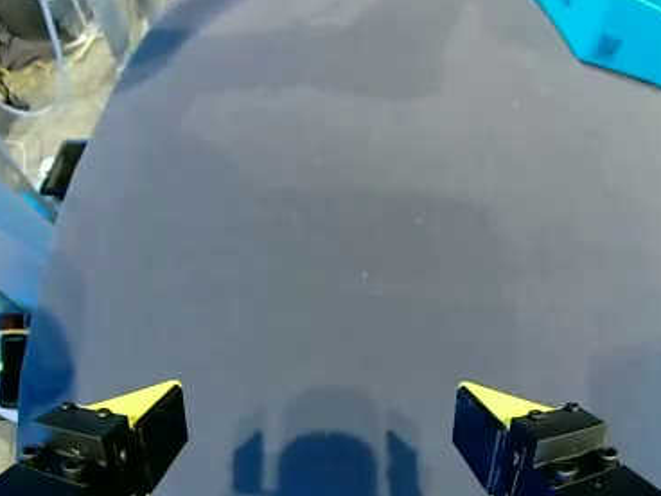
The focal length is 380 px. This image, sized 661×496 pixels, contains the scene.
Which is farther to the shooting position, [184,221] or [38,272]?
[38,272]

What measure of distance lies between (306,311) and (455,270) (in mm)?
121

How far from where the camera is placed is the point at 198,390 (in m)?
0.253

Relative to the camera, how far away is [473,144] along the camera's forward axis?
13.52 inches

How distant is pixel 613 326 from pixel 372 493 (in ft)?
0.810

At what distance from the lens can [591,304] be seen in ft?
0.892

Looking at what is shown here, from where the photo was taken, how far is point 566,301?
0.900 ft

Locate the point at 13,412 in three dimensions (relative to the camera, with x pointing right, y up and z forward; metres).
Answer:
(-0.747, -0.389, 0.593)

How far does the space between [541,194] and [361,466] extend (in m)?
0.284

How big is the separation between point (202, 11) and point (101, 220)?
36.9 centimetres

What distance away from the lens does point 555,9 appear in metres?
0.442

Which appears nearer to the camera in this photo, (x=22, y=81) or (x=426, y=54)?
(x=426, y=54)

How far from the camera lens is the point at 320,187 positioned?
0.325 m

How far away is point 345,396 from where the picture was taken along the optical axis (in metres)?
0.251

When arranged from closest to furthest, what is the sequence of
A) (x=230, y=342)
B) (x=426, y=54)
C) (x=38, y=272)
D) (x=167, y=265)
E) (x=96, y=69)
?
(x=230, y=342) < (x=167, y=265) < (x=426, y=54) < (x=38, y=272) < (x=96, y=69)

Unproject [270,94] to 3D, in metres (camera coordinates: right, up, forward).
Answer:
(-0.064, 0.164, 0.377)

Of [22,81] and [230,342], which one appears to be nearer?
[230,342]

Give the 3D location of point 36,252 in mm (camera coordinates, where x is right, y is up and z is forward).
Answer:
(-568, -7, 571)

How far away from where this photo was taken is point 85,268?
0.972 ft

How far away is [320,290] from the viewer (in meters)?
0.285

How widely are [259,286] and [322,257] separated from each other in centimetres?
5.4

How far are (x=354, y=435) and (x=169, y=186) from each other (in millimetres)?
269

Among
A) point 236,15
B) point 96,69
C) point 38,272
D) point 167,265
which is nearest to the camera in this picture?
point 167,265
